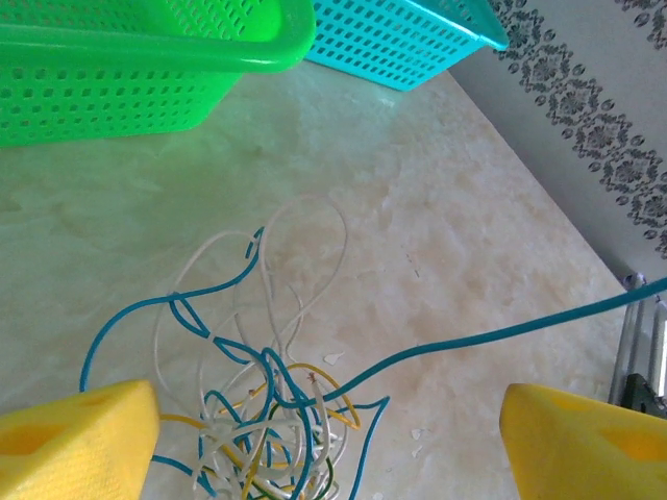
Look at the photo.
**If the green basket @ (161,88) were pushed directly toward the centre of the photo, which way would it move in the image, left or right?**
right

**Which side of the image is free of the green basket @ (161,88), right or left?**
right

